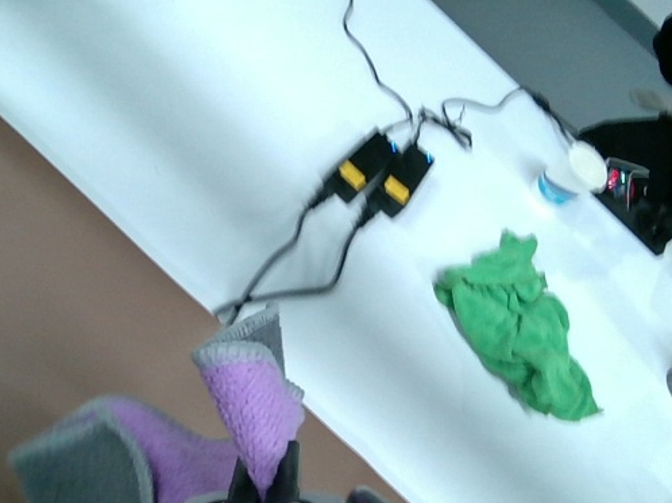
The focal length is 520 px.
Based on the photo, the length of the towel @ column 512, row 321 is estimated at twenty centimetres.
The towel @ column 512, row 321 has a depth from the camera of sixty centimetres.
